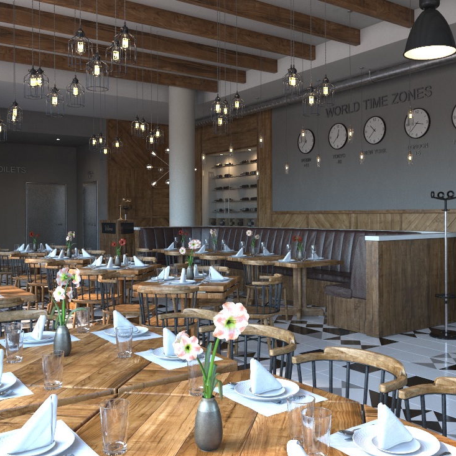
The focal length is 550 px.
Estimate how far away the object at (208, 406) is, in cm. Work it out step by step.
Edge pixels: (238, 302), (204, 451)
Real span ≈ 41.5 cm
Span in the image = sqrt((238 - 204)^2 + (451 - 302)^2) = 153 px
Distance = focal length * real span / span in the image = 550 * 41.5 / 153 = 149.2 cm
